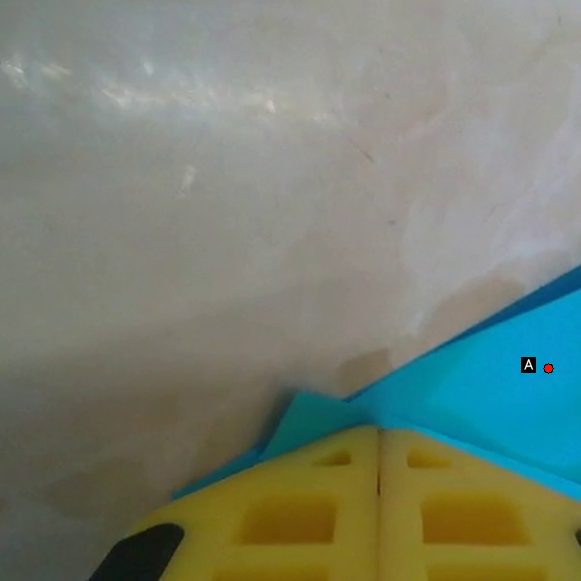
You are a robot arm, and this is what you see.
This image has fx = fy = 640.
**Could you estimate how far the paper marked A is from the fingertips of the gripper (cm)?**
Approx. 4.2 cm

